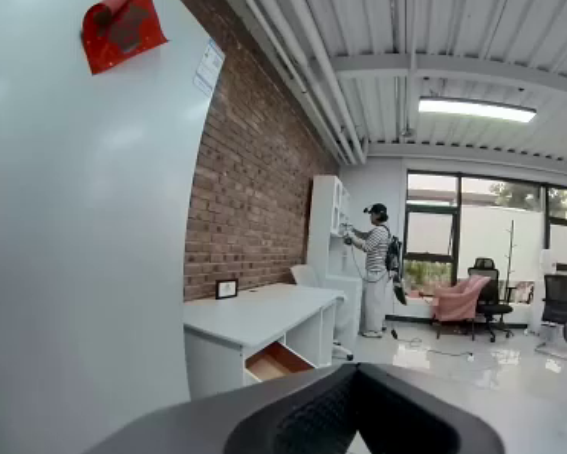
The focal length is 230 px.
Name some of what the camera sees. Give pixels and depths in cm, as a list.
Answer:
- open drawer (274, 359): 105.3 cm

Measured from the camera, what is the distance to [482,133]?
248.7 cm

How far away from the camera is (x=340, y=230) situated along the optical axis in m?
2.862

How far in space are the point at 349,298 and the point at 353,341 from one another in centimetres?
52.9

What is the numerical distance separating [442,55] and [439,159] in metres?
2.146

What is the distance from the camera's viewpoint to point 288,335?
1.606 metres

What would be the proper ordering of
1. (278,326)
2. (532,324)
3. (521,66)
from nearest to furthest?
(278,326), (521,66), (532,324)

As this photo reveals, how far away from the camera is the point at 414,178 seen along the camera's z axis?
11.713ft

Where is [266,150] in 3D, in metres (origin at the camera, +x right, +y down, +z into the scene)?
(-0.147, -0.608, 1.891)

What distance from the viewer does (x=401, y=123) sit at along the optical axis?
9.491 ft

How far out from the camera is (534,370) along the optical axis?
112.7cm

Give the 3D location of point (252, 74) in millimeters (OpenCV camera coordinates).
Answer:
(-272, -1108, 1624)

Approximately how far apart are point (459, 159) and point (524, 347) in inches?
120.21

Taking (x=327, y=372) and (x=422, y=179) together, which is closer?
(x=327, y=372)

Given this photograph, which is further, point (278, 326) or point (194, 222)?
point (194, 222)

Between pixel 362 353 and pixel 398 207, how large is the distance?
7.849ft

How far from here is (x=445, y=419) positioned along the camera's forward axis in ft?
0.140

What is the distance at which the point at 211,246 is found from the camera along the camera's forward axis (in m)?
1.426
